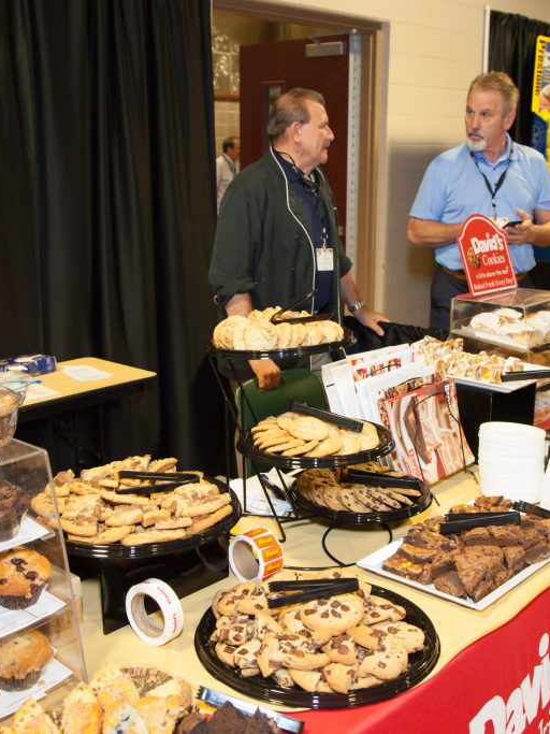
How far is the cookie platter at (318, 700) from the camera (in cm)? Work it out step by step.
Endpoints: (203, 666), (438, 635)
Actual size ≈ 33.4 cm
Size in pixels = √((438 − 203)² + (666 − 635)²) = 237 px
Focal length ≈ 830 px
Distance = focal length × actual size / size in pixels = 830 × 33.4 / 237 = 117.0 cm
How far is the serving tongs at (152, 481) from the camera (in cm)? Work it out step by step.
Endpoints: (118, 478), (199, 480)
Actual size ≈ 14.8 cm
Size in pixels = √((199 − 118)² + (480 − 478)²) = 81 px
Distance = focal length × actual size / size in pixels = 830 × 14.8 / 81 = 151.7 cm
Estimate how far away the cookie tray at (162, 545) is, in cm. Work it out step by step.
Endpoints: (74, 557), (232, 489)
Actual size ≈ 26.8 cm
Size in pixels = √((232 − 74)² + (557 − 489)²) = 172 px
Distance = focal length × actual size / size in pixels = 830 × 26.8 / 172 = 129.3 cm
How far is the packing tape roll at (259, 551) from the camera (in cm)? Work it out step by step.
Endpoints: (227, 554), (283, 554)
Actual size ≈ 9.8 cm
Size in pixels = 283 − 227 = 56 px
Distance = focal length × actual size / size in pixels = 830 × 9.8 / 56 = 145.3 cm
